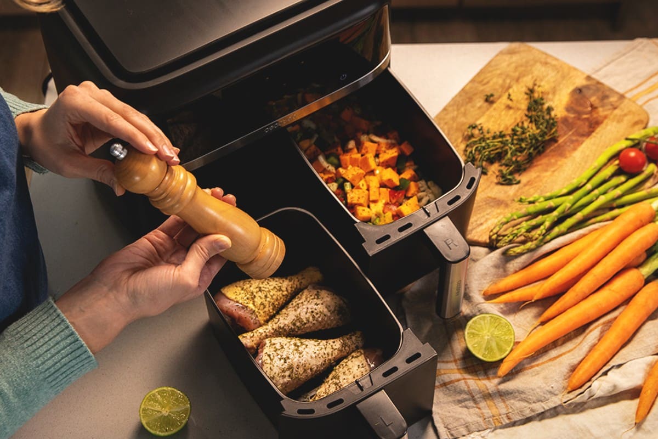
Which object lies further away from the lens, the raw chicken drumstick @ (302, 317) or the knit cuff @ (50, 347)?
Comparing the knit cuff @ (50, 347) and the raw chicken drumstick @ (302, 317), the more distant object is the raw chicken drumstick.
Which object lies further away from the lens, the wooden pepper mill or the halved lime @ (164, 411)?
Comparing the halved lime @ (164, 411) and the wooden pepper mill, the more distant object is the halved lime.
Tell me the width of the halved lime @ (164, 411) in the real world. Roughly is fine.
The halved lime @ (164, 411) is roughly 5 centimetres across.
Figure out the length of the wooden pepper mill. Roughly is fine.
Along its longest axis, the wooden pepper mill measures 19 centimetres.
